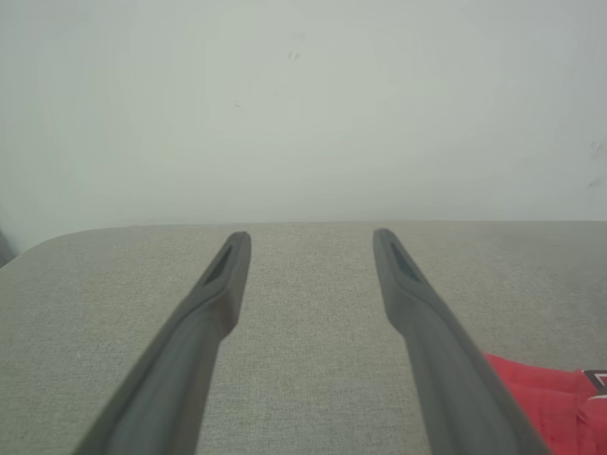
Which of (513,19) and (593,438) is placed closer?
(593,438)

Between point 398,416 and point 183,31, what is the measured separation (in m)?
0.640

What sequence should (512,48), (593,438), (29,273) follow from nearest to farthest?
(593,438)
(29,273)
(512,48)

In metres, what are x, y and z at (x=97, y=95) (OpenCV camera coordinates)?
(-0.387, -0.248, 0.590)

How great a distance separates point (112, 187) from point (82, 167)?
6.6 centimetres

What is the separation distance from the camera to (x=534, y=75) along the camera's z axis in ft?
1.900

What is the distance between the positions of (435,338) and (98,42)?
0.709m

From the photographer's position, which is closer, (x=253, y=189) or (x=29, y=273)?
(x=29, y=273)

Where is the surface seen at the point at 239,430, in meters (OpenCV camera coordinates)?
(-0.046, 0.145, 0.227)

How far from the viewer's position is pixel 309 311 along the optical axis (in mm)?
324

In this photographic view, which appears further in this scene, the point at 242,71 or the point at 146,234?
the point at 242,71

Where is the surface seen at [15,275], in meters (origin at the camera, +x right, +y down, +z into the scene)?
(-0.363, 0.060, 0.405)

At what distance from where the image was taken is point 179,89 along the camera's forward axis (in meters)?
0.585

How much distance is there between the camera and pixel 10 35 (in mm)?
537

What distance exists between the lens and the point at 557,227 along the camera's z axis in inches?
19.65

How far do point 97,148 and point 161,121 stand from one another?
0.149 metres

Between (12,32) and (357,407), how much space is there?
0.788 m

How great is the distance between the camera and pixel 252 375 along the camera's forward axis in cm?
26.3

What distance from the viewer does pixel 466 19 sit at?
0.533m

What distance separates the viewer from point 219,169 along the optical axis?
66.2 cm

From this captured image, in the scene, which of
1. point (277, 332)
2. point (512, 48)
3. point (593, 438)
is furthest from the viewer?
point (512, 48)

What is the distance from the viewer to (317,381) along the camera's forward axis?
0.258 m

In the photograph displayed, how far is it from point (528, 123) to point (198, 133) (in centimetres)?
70.0
